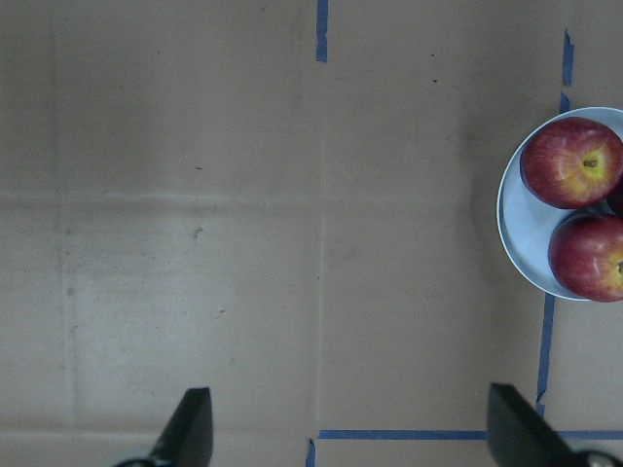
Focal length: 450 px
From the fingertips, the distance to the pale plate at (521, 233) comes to 34.1cm.
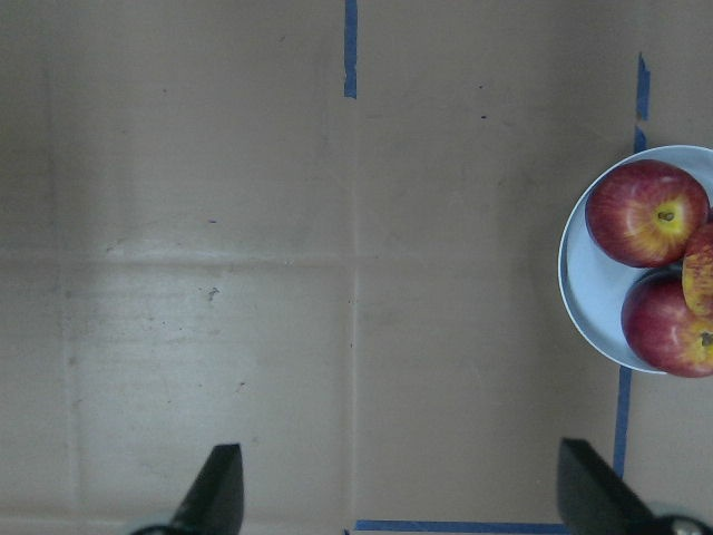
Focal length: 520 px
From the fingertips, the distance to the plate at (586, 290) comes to 31.9cm.
